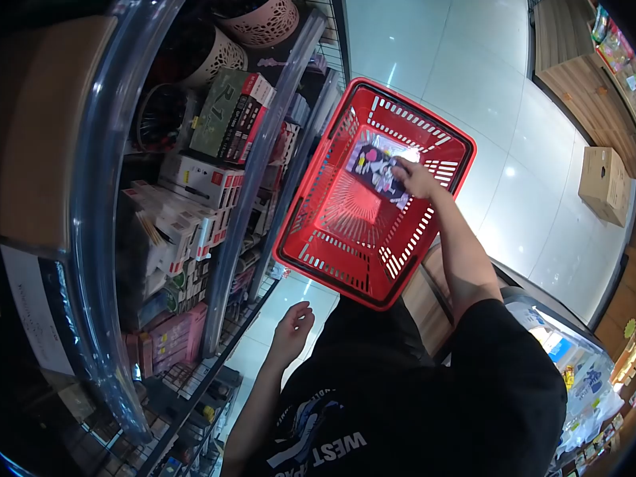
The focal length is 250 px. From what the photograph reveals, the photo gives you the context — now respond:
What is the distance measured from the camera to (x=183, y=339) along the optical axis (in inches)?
19.15

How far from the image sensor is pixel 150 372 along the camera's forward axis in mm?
401

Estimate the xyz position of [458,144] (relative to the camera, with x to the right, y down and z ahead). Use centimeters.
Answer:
(37.8, -25.2, 54.3)

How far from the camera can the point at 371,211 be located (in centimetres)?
74.8

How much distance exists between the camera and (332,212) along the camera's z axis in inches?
30.62

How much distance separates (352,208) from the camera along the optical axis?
30.12 inches

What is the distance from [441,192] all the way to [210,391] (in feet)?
5.507

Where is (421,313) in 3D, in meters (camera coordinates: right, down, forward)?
(0.399, 0.285, 0.848)

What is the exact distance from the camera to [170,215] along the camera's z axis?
31.2cm

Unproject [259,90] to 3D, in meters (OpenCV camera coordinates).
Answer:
(-0.090, -0.233, 0.327)

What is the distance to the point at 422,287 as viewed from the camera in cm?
97.5

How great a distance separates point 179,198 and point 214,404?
1630 mm

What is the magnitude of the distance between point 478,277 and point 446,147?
16.12 inches

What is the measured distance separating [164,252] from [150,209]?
6.9 centimetres

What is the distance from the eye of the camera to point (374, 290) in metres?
0.615

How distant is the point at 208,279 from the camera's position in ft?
1.628

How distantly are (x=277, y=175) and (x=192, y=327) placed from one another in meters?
0.483
